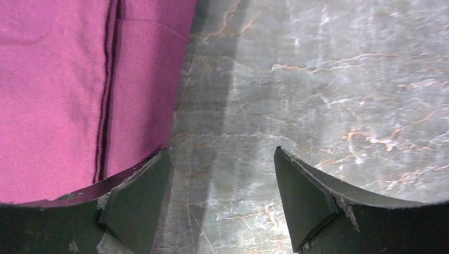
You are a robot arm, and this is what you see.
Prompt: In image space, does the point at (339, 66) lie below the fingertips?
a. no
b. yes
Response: a.

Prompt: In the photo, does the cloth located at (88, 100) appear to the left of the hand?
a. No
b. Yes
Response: b.

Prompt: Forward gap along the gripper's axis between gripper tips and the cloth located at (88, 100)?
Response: 0.05 m

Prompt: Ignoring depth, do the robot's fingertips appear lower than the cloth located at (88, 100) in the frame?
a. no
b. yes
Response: b.

